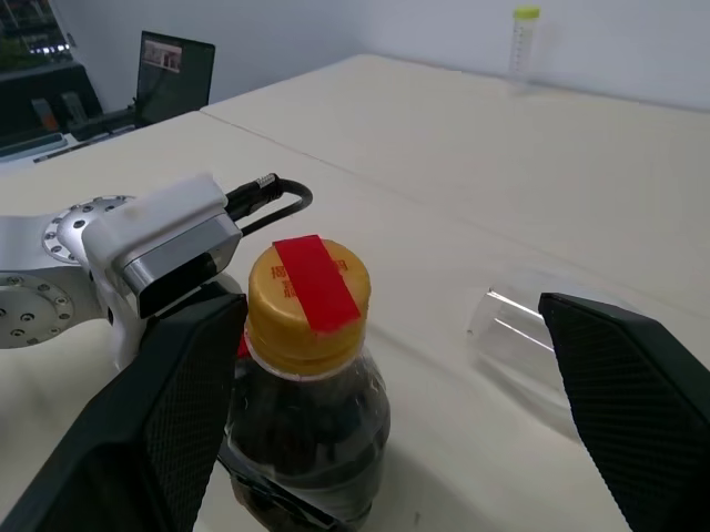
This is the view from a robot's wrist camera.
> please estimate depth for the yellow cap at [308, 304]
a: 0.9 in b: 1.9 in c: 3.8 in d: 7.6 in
c
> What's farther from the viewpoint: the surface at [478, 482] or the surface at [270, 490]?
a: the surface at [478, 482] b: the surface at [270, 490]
a
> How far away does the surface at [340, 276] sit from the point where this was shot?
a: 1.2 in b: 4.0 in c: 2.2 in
b
